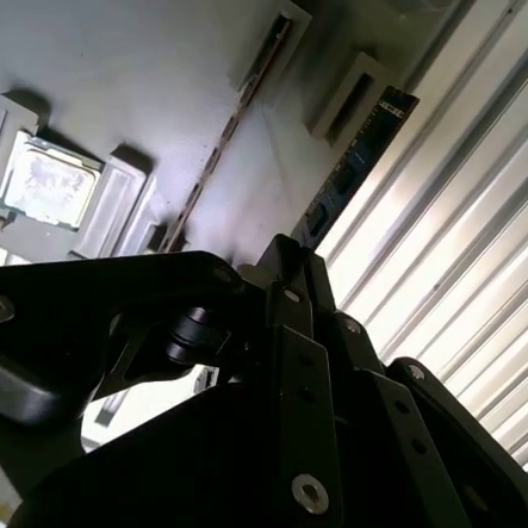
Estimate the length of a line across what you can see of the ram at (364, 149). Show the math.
Real size ≈ 5.5 cm
Edge pixels: (301, 243), (403, 93)
Size in pixels = √((403 − 301)² + (243 − 93)²) = 181 px
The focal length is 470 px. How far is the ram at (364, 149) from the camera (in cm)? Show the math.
Distance = focal length × real size / size in pixels = 470 × 5.5 / 181 = 14.3 cm
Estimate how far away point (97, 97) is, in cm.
19.4
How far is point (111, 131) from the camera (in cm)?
20.0
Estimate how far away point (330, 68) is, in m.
0.190
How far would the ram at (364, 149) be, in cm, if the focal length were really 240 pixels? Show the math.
Distance = focal length × real size / size in pixels = 240 × 5.5 / 181 = 7.3 cm
